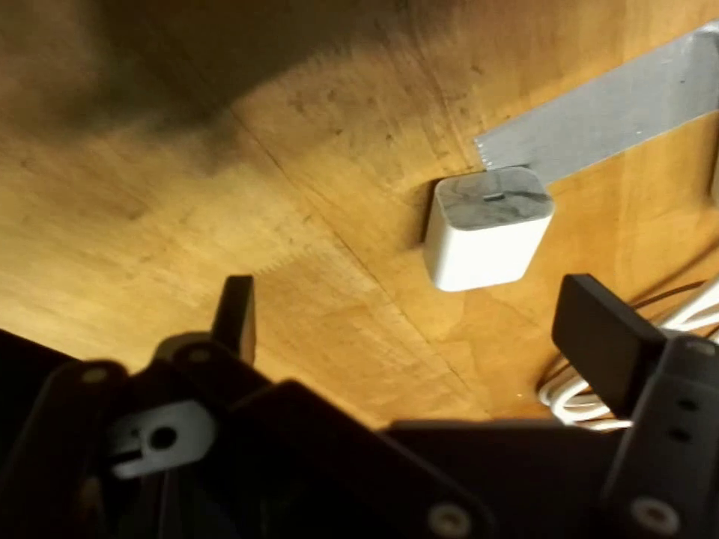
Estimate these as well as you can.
sensor-to-pixel [523, 206] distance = 8.2 inches.
pixel [208, 242] vs pixel [661, 313] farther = Pixel [661, 313].
pixel [714, 402] depth from viewpoint = 3.6 inches.
